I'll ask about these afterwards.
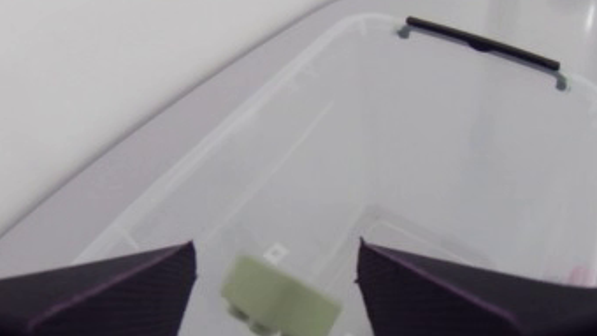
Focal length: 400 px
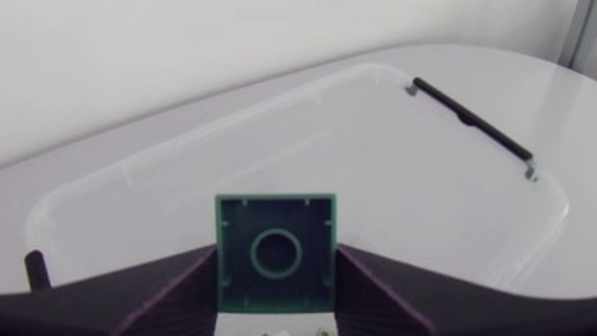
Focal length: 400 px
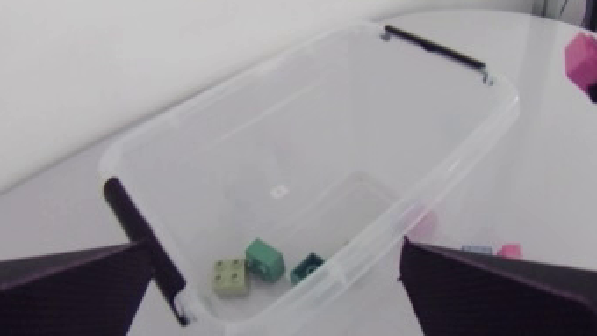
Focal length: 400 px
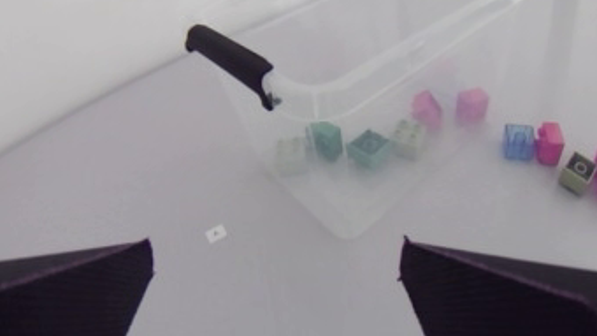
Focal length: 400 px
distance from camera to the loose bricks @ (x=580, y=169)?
About 32.1 cm.
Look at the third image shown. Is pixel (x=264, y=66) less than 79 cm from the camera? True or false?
True.
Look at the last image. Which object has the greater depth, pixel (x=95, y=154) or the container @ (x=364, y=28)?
Pixel (x=95, y=154).
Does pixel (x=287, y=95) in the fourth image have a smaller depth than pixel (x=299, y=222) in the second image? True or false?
False.
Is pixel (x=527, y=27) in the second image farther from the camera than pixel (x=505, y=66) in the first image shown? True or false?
True.
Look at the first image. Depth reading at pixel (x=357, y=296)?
About 30.9 cm.
